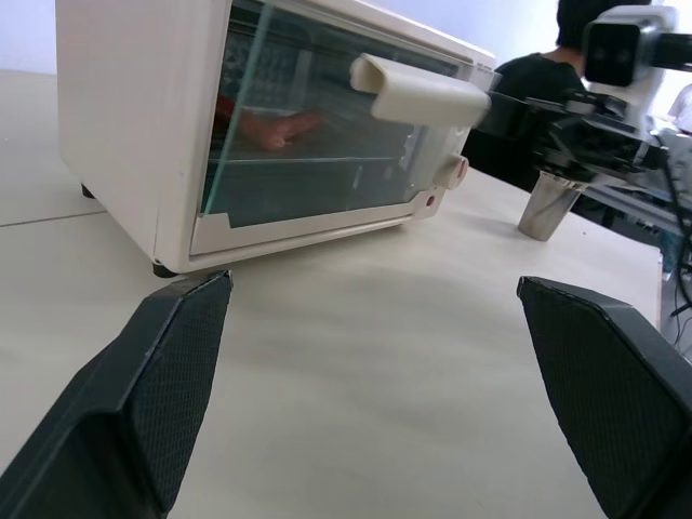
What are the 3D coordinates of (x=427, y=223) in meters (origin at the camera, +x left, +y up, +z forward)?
(-0.095, 0.044, 0.501)

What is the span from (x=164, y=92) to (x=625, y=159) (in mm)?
276

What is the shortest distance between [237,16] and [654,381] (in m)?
0.210

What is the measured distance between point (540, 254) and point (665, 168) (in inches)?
9.50

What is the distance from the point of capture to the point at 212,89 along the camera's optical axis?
0.193 m

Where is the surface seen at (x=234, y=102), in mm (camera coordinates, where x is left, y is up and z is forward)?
(57, 82, 218)

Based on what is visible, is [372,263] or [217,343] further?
[372,263]

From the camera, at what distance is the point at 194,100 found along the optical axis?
19.2 cm

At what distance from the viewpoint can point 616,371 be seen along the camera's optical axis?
0.222 ft

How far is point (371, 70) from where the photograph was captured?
24.8cm

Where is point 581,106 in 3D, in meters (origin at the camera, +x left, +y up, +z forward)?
(-0.165, 0.109, 0.297)

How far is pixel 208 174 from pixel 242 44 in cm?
6.6

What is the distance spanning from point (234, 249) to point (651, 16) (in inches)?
12.45

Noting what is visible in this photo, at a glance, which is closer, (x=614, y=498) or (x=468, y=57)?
(x=614, y=498)

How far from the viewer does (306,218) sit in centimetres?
30.7

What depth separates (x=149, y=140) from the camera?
219 mm

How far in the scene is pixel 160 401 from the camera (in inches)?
2.53

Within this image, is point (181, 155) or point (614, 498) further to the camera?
point (181, 155)

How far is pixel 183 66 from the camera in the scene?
0.619 feet

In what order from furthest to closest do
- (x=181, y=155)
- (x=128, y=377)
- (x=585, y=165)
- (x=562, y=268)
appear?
(x=562, y=268) → (x=585, y=165) → (x=181, y=155) → (x=128, y=377)

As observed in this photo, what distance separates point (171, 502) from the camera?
0.069 meters

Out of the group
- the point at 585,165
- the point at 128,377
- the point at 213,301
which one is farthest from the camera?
the point at 585,165

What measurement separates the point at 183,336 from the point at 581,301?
0.237 feet
